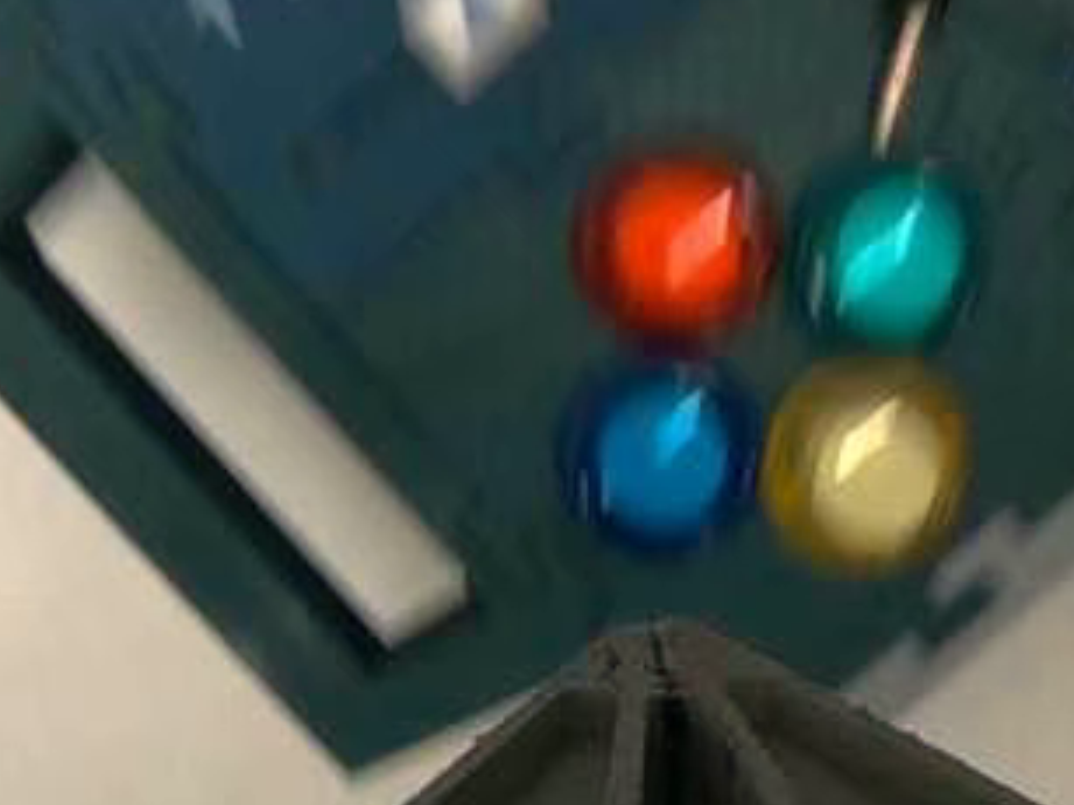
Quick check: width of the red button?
0.030 m

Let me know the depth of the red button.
0.232 m

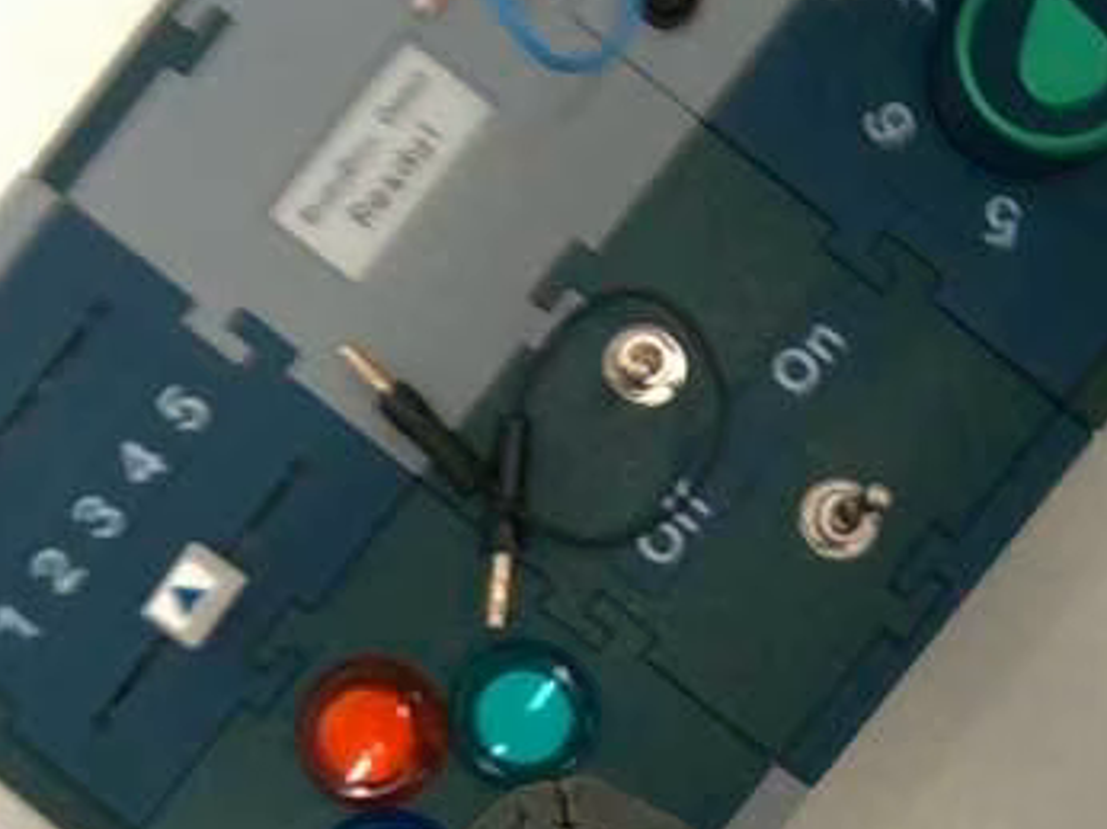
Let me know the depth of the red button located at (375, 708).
0.298 m

